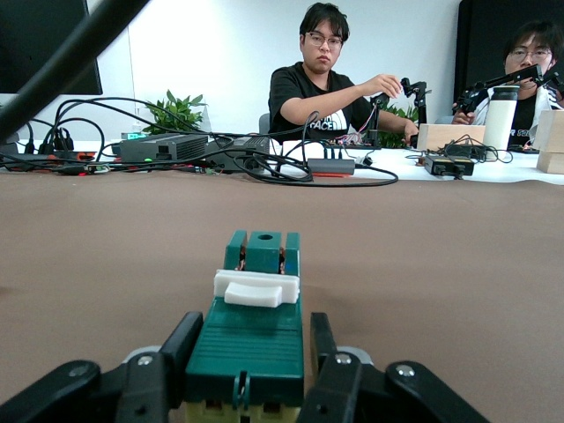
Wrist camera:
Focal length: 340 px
1. I'd like the distance from the camera to the surface at (328, 270). Give it in mm. Tell me briefly.
270 millimetres from the camera.
2. Which is more close to camera, the surface at (103, 194) or the surface at (100, 382)? Tell me briefly.
Should be the surface at (100, 382).
3. Which of these two is further from the camera: the surface at (114, 242), the surface at (207, 325)? Answer in a sentence.
The surface at (114, 242) is further.
4. Which is farther out, the surface at (344, 125) or the surface at (185, 382)? Answer in a sentence.
The surface at (344, 125) is the farther one.
5. How much distance lies between the surface at (100, 382) and the surface at (328, 270), point to point? Give it in mm. Tell me briefly.
Estimated: 188 millimetres.
